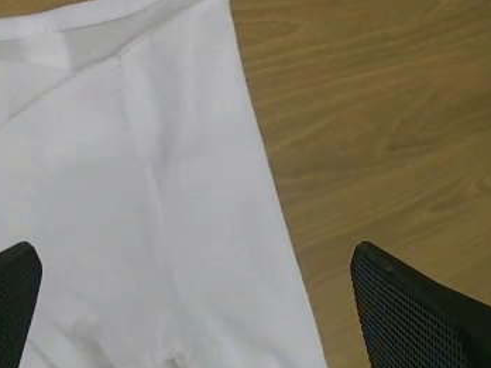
[request] How far to the side of the end effector does the white cloth near (88,130) lie, in inches? Leave out the unit. Use signs: + is left.
[reply] +2.7
[request] In the approach direction, what's the distance between the fingertips and the white cloth near (88,130), in inches? Leave out the unit.
[reply] 6.2
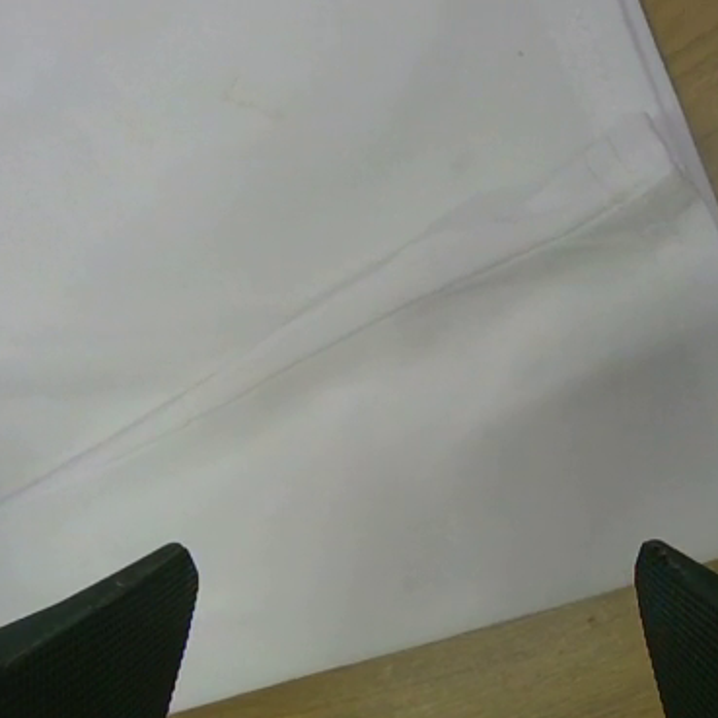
[request] How far to the side of the end effector does the white cloth near (339,290) lie, in inches? Leave out the unit. Count left as positive.
[reply] +1.0
[request] In the approach direction, what's the distance between the fingertips and the white cloth near (339,290), in inches? Leave out the unit.
[reply] 4.3
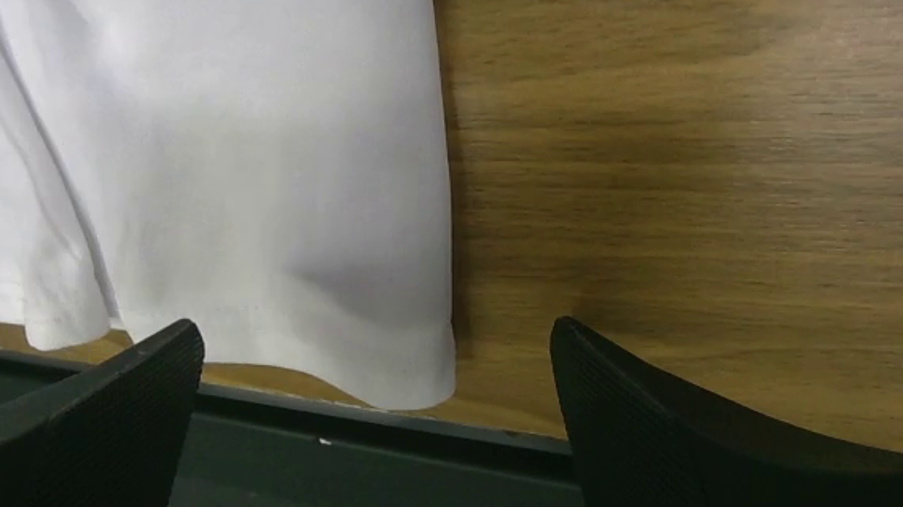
[request] How far to the side of the end effector does the white cloth near (164,110) lie, in inches? Leave out the unit. Count left as positive.
[reply] +2.0
[request] In the approach direction, what's the distance between the fingertips and the white cloth near (164,110), in inches? Leave out the unit.
[reply] 1.7
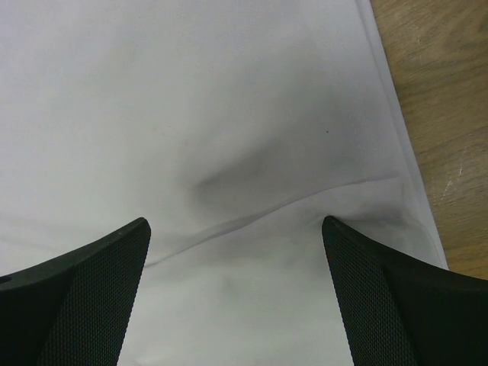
[request] How far to the side of the end effector does the white cloth near (194,116) lie, in inches? Leave out the unit. Positive means left.
[reply] +0.8
[request] In the approach direction, what's the distance between the fingertips and the white cloth near (194,116), in inches? Leave out the unit.
[reply] 1.9
